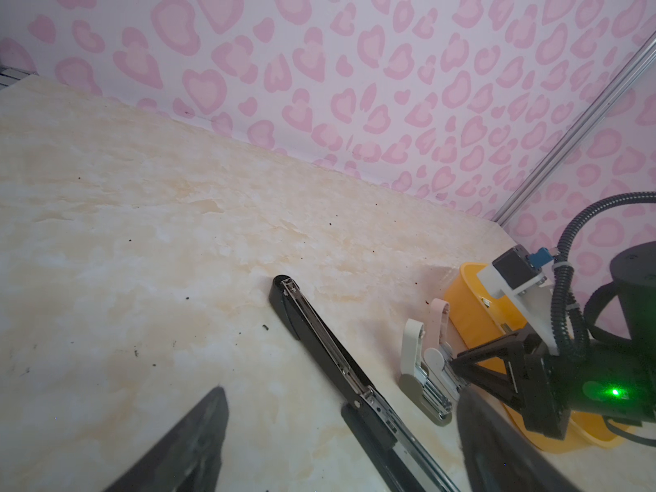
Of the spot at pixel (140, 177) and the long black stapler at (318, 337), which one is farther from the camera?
The spot at pixel (140, 177)
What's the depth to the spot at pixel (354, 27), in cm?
50 centimetres
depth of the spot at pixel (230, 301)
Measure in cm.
29 centimetres
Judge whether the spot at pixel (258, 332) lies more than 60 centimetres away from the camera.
No
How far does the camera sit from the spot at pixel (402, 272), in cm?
46 centimetres
